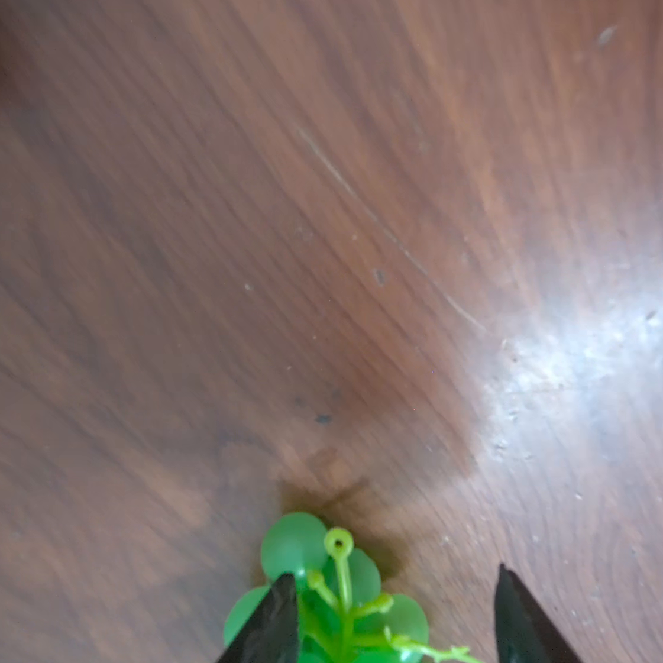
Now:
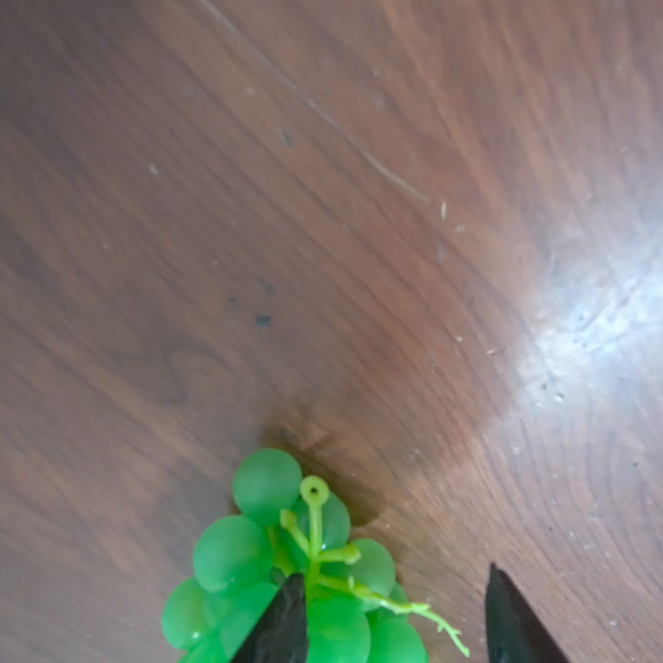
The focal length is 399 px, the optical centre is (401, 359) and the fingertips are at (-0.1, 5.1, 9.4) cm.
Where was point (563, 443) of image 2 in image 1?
[576, 534]
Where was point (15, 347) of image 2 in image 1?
[48, 429]
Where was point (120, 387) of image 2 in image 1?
[158, 472]
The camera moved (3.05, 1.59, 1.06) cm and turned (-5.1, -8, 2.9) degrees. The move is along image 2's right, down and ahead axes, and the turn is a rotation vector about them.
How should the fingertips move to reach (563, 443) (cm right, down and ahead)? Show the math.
Match in image 1: (576, 534)
Lens distortion: small
With the camera's turn undone = (576, 534) rotated by (5.1, 8, -2.9) degrees = (648, 494)
Disparity in x = 648 - 563 = 85 px
Pixels from centre = 648 - 401 = 247 px
Depth = (focal length * move right - pixels from centre * move ahead) / disparity = (399 * 3.05 - 247 * 1.06) / 85 = (1216.95 - 261.82) / 85 = 955.13 / 85 = 11.2 cm
Right of the camera ≈ 4.6 cm
Down from the camera ≈ 2.2 cm
Offset = (right, down, depth) - fingertips = (4.6, 2.2, 11.2) - (-0.1, 5.1, 9.4) = (4.7, -2.9, 1.8) cm
Would the fingertips close on that exact spot? no
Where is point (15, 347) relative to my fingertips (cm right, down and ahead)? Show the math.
Match in image 1: (48, 429)
Lens distortion: small
With the camera's turn undone = (48, 429) rotated by (5.1, 8, -2.9) degrees = (143, 402)
Disparity in x = 143 - 15 = 128 px
Pixels from centre = 143 - 401 = -258 px
Depth = (focal length * move right - pixels from centre * move ahead) / disparity = (399 * 3.05 - (-258) * 1.06) / 128 = (1216.95 - (-273.48)) / 128 = 1490.43 / 128 = 11.6 cm
Right of the camera = (x - centre x) * depth / focal length = (15 - 401) * 11.6 / 399 = -11.2 cm
Down from the camera = (y - centre y) * depth / focal length = (347 - 359) * 11.6 / 399 = -0.3 cm
Offset = (right, down, depth) - fingertips = (-11.2, -0.3, 11.6) - (-0.1, 5.1, 9.4) = (-11.1, -5.4, 2.2) cm
Would the fingertips close on that exact spot? no
